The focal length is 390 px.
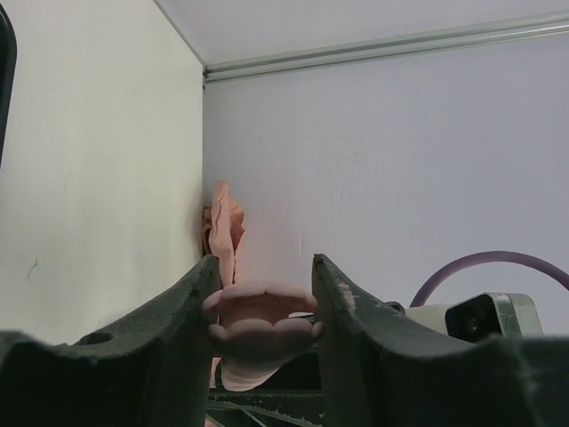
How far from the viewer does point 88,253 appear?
1.269ft

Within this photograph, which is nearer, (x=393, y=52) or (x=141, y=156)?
(x=141, y=156)

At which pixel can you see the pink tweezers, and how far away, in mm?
(260, 325), 109 mm

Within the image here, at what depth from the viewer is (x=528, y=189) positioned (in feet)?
2.246

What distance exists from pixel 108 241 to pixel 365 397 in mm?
411

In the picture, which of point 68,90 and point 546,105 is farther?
point 546,105

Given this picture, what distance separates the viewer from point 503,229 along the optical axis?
0.681 meters

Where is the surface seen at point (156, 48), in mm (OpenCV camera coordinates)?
(-190, -244, 560)

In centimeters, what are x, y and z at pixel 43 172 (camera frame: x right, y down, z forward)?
(-21.7, -3.7, 33.4)

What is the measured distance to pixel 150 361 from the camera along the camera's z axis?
0.204ft

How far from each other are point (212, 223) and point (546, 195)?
1.891 ft

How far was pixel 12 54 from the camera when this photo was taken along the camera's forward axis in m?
0.282

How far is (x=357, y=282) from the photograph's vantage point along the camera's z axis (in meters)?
0.712

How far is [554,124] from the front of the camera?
694 mm

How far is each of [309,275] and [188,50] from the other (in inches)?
18.24

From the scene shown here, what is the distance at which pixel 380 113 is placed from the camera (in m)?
0.753

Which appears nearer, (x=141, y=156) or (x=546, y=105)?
(x=141, y=156)

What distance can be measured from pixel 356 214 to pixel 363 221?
0.062 feet
